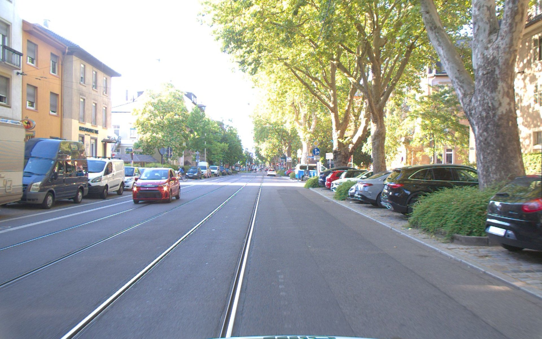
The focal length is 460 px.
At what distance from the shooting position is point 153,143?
65.8 meters

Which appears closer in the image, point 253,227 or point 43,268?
point 43,268

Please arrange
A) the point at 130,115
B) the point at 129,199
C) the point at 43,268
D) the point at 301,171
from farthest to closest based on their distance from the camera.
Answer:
the point at 130,115 → the point at 301,171 → the point at 129,199 → the point at 43,268

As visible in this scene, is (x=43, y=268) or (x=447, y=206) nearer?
(x=43, y=268)

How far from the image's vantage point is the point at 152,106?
2666 inches

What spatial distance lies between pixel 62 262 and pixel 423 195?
884 centimetres

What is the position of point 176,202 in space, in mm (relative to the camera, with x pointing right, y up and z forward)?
(-4452, -1510, 20523)

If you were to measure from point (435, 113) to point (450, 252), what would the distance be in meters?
39.8

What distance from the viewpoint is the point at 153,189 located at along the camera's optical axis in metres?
19.7

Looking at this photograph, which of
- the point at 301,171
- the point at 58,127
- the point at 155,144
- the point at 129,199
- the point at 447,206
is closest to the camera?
the point at 447,206

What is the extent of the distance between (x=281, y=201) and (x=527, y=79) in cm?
2024

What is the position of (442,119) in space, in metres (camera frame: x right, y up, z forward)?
(16.75, 4.54, 45.68)

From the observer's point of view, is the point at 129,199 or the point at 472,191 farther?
the point at 129,199

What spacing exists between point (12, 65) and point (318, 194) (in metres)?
20.5

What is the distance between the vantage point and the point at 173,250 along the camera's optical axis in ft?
28.4

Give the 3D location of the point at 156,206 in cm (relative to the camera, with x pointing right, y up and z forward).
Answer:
(-480, -151, 1844)

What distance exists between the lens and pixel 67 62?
3513cm

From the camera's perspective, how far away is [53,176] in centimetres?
1783

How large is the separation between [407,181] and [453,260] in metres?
5.76

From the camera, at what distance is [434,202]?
37.8ft

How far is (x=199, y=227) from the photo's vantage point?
39.5 ft

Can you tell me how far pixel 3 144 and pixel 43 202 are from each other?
12.1 feet

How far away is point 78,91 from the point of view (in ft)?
118
